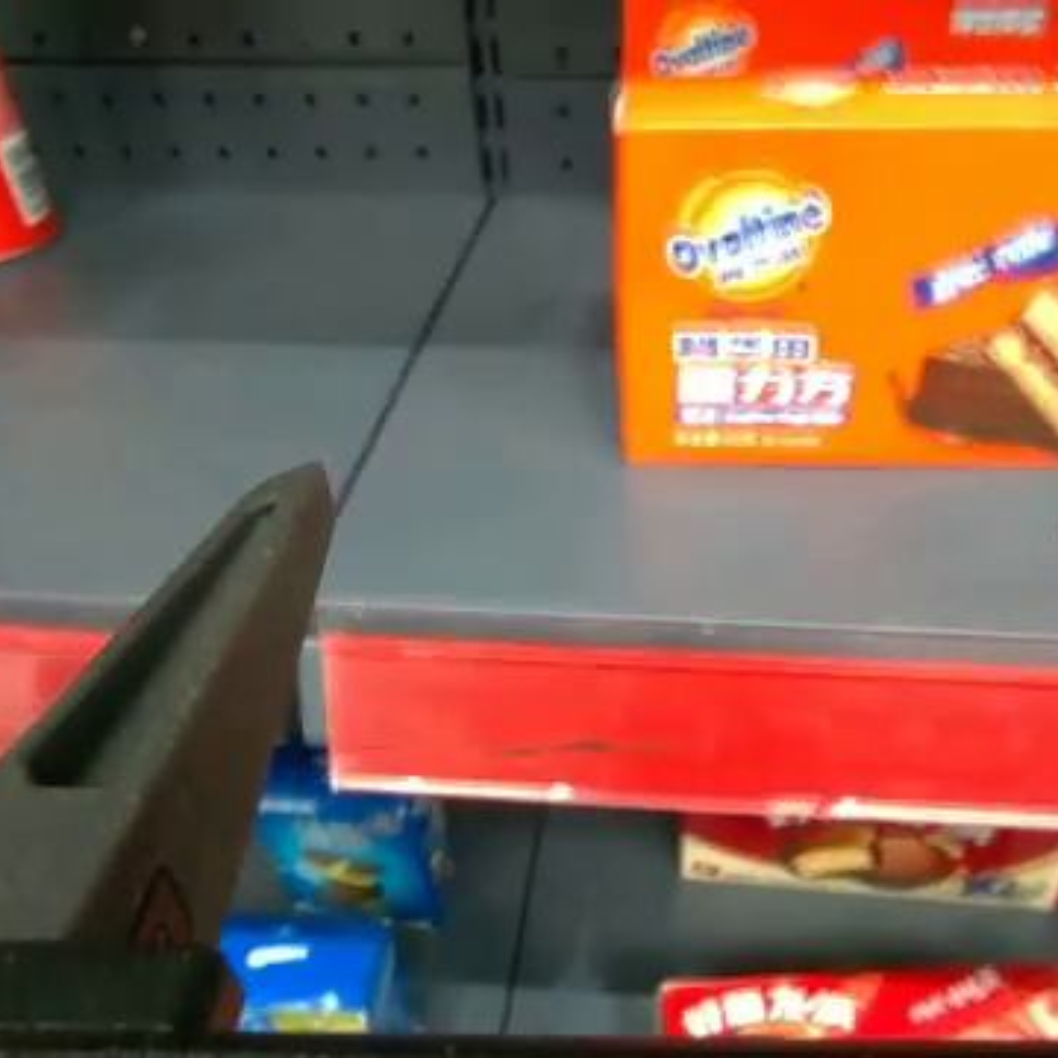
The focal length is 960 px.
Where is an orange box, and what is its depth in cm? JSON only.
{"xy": [968, 263], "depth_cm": 25.3}
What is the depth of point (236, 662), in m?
0.09
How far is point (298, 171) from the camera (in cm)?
48.4
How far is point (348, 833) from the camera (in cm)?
55.7
